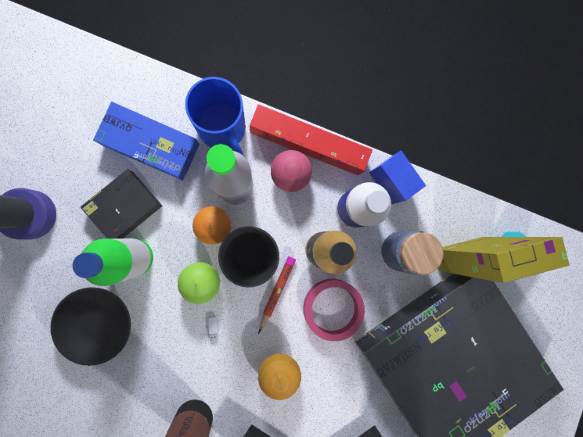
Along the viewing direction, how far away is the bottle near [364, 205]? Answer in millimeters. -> Looking through the camera, the bottle near [364, 205] is about 532 mm away.
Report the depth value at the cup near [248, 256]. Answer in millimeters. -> Relative to the camera, the cup near [248, 256] sits at a depth of 624 mm.
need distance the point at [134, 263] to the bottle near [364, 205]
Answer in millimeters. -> The bottle near [364, 205] lies at a distance from the point at [134, 263] of about 330 mm.
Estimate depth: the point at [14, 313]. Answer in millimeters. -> Along the camera's viewing axis, the point at [14, 313] is 594 mm out.
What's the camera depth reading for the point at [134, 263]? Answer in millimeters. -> From where the picture was taken, the point at [134, 263] is about 522 mm away.
